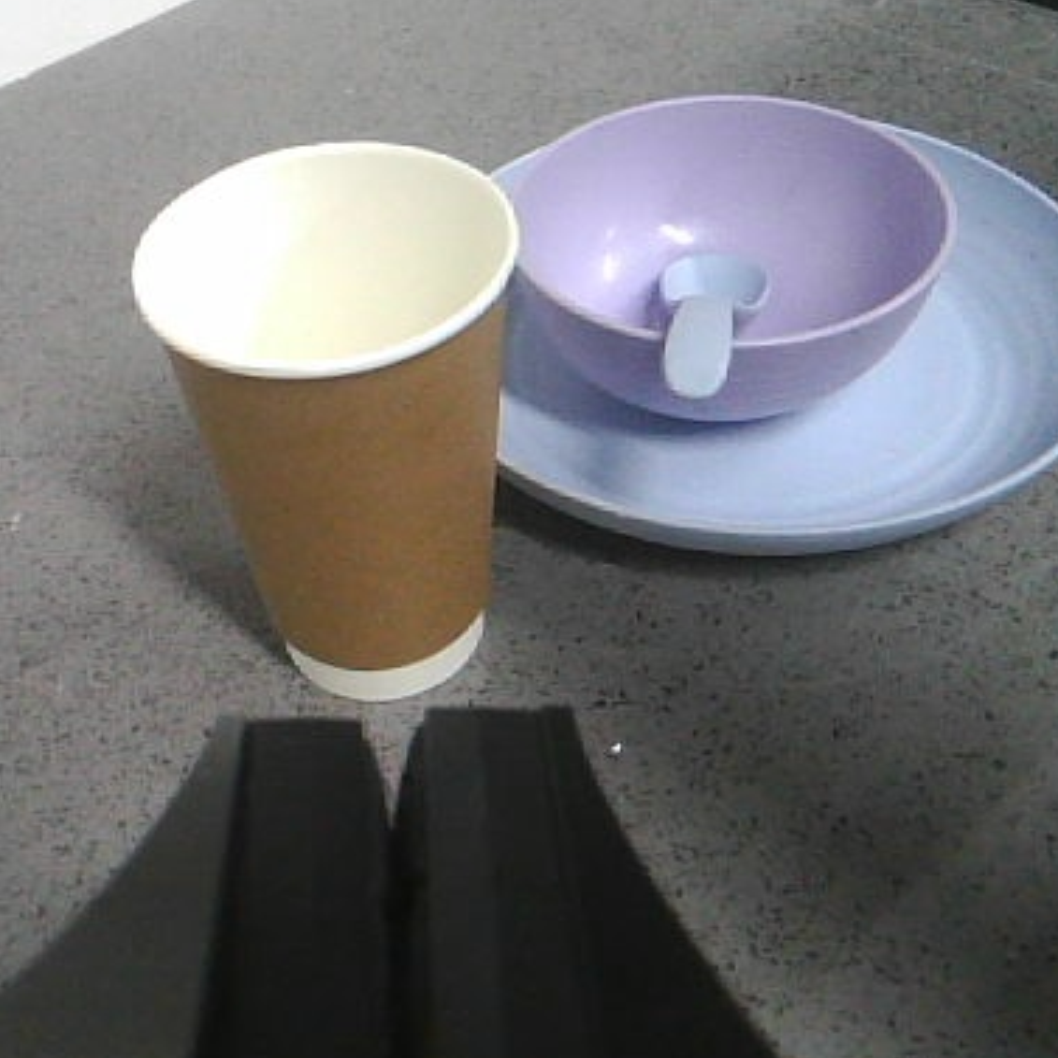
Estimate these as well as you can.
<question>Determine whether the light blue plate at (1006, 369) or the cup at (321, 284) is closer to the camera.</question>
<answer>The cup</answer>
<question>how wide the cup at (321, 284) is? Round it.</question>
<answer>7 cm</answer>
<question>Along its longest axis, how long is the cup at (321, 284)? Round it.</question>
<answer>14 cm</answer>
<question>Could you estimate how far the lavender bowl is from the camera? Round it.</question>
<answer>48 cm</answer>
